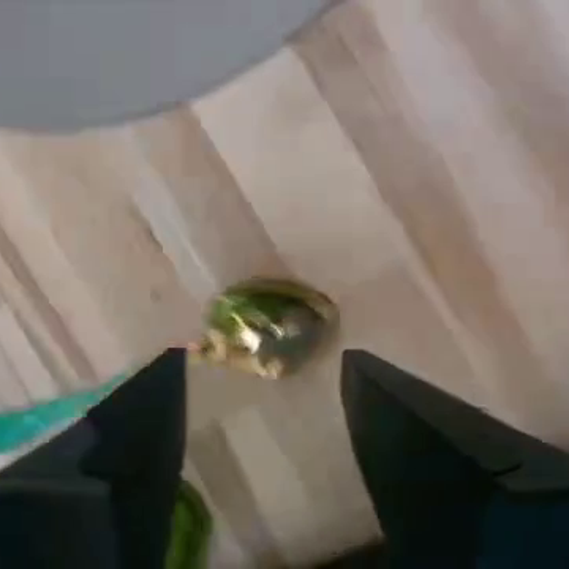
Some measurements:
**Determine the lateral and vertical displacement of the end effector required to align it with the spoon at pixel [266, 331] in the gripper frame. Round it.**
right: 1 centimetre / down: 3 centimetres

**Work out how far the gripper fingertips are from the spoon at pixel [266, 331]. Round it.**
10 centimetres

